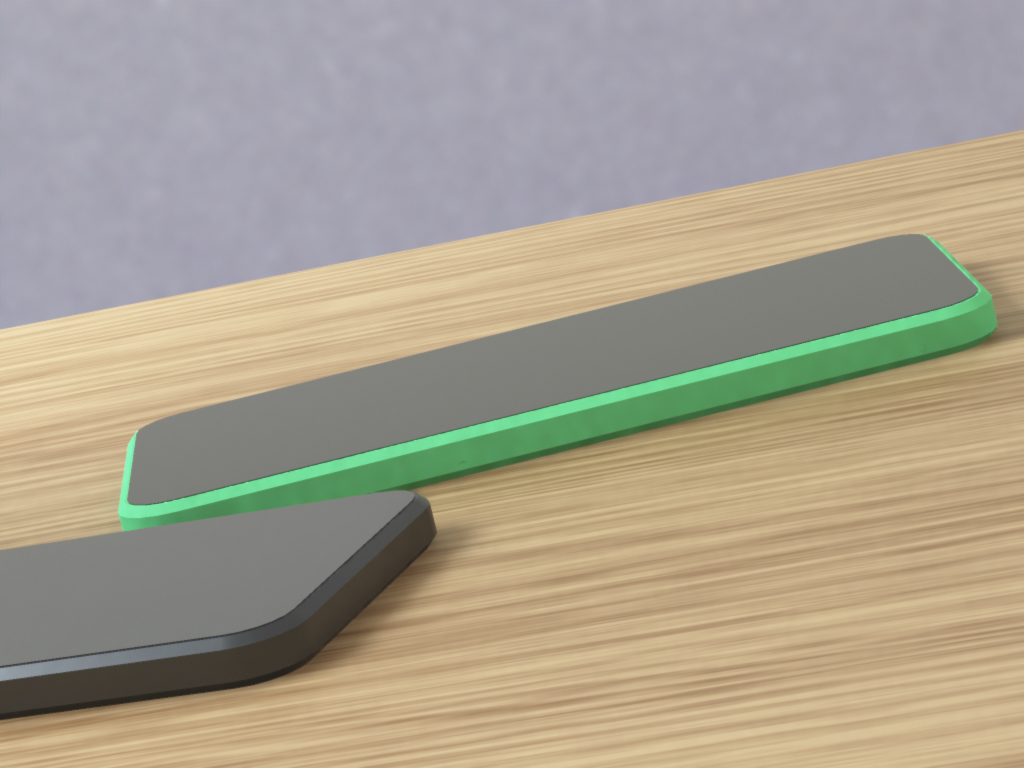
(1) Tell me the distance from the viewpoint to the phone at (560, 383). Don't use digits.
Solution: six hundred eighty-nine millimetres
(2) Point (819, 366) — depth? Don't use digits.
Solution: six hundred seventy-four millimetres
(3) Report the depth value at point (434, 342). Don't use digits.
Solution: seven hundred ninety-one millimetres
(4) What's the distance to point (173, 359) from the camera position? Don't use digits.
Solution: eight hundred forty millimetres
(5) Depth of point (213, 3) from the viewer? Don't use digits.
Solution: four thousand two hundred ninety-two millimetres
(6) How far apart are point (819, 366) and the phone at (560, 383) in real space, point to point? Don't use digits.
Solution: forty-six millimetres
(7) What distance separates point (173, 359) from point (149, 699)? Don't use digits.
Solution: two hundred sixty millimetres
